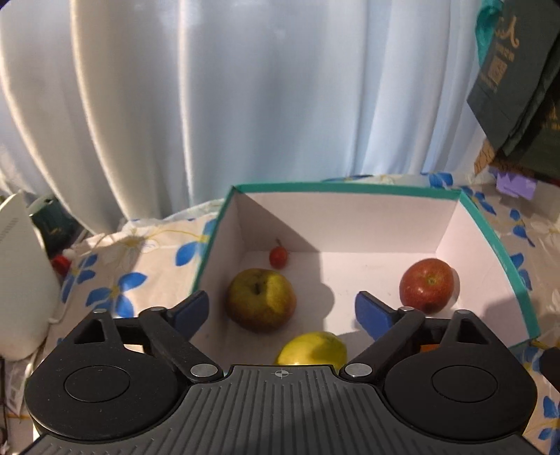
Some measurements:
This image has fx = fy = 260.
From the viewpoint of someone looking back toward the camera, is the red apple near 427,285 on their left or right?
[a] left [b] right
[a] left
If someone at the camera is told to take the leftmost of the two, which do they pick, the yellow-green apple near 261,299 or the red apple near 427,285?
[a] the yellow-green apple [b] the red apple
[a] the yellow-green apple
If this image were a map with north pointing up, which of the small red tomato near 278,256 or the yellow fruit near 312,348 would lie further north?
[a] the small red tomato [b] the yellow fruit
[a] the small red tomato
